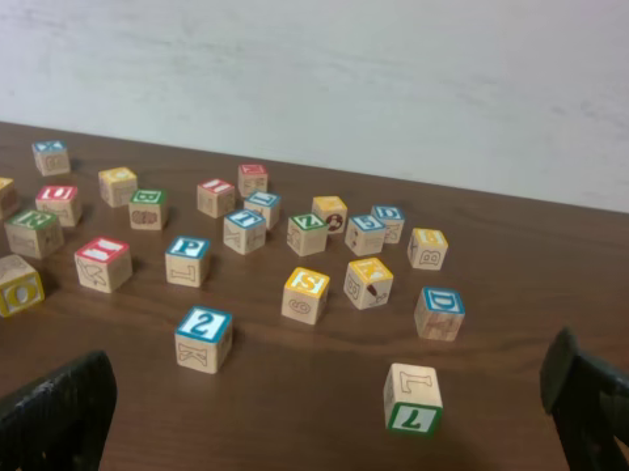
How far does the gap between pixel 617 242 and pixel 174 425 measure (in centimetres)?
56.2

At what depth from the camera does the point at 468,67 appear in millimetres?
534

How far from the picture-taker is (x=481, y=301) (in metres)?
0.399

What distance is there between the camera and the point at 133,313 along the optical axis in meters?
0.334

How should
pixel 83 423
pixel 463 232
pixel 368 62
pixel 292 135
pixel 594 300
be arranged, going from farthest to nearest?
1. pixel 292 135
2. pixel 368 62
3. pixel 463 232
4. pixel 594 300
5. pixel 83 423

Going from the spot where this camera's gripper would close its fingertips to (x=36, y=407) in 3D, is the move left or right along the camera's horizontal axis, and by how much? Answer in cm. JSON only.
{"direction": "left", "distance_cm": 4.9}

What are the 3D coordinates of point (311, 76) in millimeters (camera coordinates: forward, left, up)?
(554, 4, 208)

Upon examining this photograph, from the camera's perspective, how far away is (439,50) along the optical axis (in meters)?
0.526

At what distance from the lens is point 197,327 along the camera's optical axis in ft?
0.938

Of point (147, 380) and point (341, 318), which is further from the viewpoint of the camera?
point (341, 318)

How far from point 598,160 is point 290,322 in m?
0.513

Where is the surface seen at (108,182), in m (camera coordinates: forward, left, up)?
(0.446, 0.214, 0.055)

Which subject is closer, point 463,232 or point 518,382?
point 518,382

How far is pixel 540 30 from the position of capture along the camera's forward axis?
0.507m

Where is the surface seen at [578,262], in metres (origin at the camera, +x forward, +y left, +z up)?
(0.482, -0.306, -0.031)

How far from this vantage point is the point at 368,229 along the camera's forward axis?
42.2 centimetres

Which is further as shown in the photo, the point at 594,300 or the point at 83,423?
the point at 594,300

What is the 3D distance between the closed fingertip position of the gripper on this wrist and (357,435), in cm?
19.6

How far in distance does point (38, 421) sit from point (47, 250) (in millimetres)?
361

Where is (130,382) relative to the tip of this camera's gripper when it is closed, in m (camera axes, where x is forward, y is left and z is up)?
(0.186, 0.123, -0.062)

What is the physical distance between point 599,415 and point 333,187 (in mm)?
502

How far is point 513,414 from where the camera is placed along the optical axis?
11.56 inches

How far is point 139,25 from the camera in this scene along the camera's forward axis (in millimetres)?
537

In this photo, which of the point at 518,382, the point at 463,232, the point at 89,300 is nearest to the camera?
the point at 518,382

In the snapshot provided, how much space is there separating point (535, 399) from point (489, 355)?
4.6cm

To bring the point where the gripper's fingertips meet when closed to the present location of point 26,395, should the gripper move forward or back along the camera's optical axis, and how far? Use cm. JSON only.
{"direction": "back", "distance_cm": 2.1}

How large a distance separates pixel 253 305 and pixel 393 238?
0.583 ft
